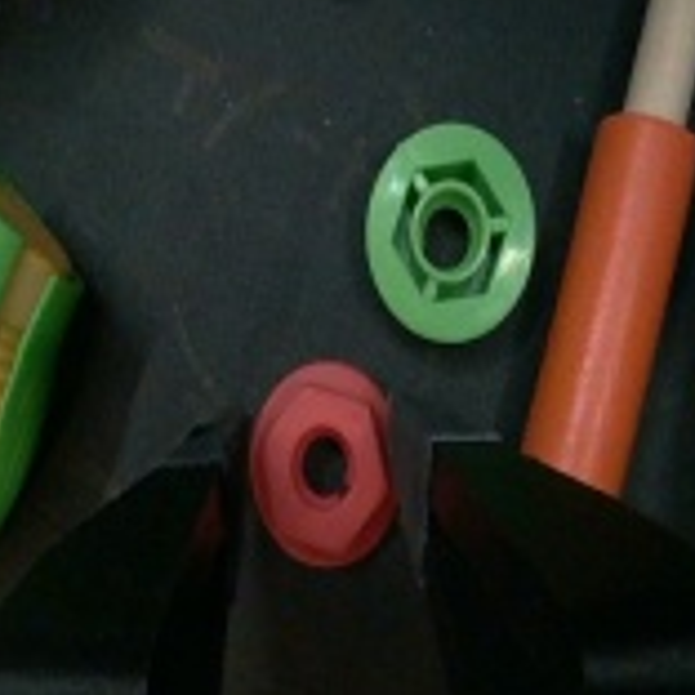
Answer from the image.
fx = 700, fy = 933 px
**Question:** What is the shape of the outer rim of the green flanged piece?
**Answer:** The outer rim is round.

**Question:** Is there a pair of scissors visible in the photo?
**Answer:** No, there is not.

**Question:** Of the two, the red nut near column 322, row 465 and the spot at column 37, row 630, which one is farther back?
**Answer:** The red nut near column 322, row 465.

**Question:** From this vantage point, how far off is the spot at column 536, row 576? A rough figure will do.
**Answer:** 8 cm.

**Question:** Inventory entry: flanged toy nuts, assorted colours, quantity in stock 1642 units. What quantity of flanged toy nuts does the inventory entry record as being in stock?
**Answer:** 1642 units

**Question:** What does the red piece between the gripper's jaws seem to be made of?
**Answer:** It seems to be plastic.

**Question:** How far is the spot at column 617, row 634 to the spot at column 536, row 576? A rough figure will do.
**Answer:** 1 cm.

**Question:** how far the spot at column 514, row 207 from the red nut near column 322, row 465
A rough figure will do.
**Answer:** 6 cm.

